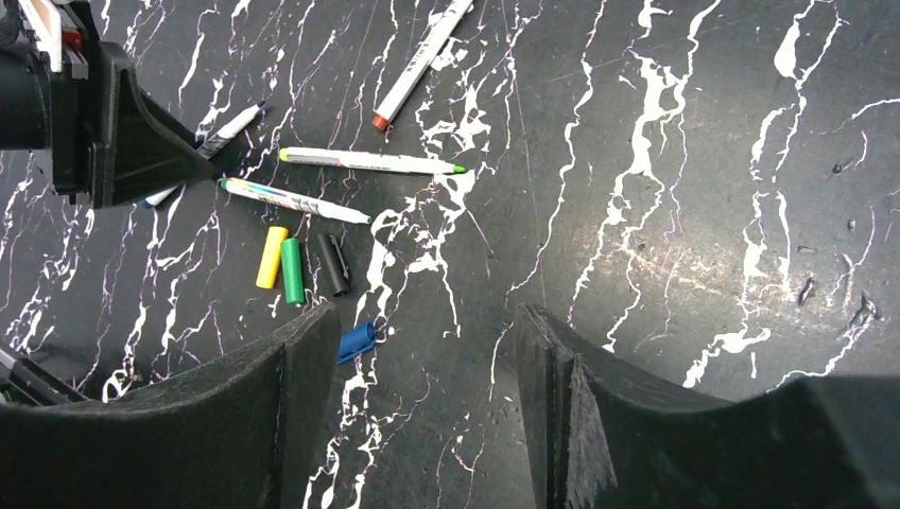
Query: If a gradient fades the image to black at its top edge, which of the pen at pixel <242, 188> or the blue cap at pixel <358, 341> would be dimmed more?
(A) the blue cap
(B) the pen
Result: (B)
Query: Would the pen at pixel <242, 188> be on the left or right hand side of a person looking over the camera's shoulder?
(A) left
(B) right
Result: (A)
